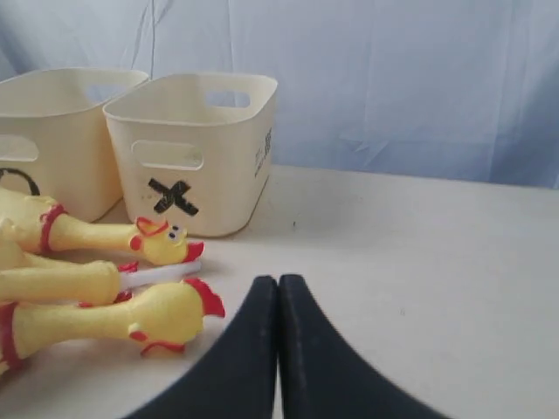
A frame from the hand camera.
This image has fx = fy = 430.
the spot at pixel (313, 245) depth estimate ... 50.3 centimeters.
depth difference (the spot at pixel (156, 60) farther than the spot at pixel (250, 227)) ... 29.7 centimeters.
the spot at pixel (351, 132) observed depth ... 79.4 centimeters.
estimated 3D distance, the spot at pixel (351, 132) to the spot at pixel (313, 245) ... 35.2 centimeters.
